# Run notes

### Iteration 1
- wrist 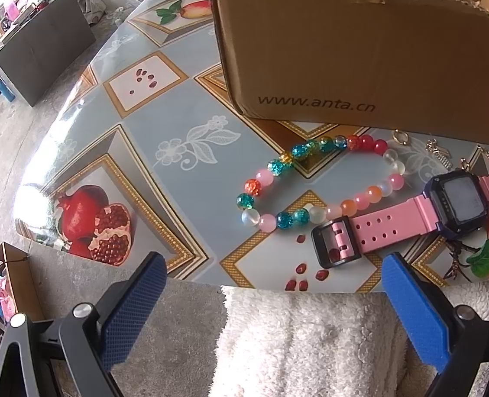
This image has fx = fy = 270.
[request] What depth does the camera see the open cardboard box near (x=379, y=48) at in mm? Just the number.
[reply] 111
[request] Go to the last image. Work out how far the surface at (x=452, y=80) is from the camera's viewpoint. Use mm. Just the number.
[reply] 114
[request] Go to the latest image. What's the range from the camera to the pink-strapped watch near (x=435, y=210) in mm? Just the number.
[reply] 131

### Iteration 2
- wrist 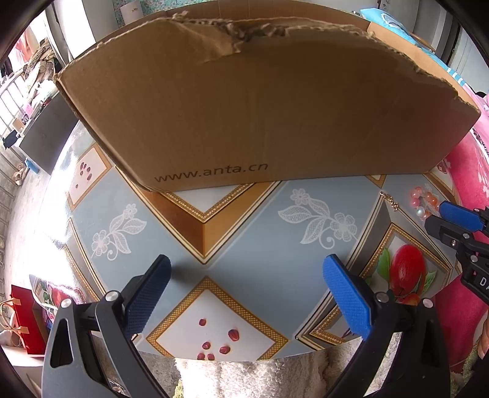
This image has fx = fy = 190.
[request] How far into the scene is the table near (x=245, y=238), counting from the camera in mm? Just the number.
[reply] 122
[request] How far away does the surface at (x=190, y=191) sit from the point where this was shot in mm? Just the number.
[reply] 138
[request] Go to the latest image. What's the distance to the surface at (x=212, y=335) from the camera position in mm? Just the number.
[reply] 96
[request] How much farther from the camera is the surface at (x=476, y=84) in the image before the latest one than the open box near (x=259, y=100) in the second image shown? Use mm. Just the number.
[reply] 38
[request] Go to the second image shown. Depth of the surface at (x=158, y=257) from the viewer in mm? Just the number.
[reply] 101
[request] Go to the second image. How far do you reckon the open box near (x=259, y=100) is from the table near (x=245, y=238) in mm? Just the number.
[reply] 84
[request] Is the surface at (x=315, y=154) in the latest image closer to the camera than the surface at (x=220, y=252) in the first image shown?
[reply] yep
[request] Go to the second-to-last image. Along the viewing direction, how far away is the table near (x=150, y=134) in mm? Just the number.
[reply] 194
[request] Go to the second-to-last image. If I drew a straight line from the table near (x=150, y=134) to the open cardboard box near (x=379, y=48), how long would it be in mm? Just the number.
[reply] 169
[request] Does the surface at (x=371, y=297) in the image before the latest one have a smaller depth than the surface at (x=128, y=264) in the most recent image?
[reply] nope
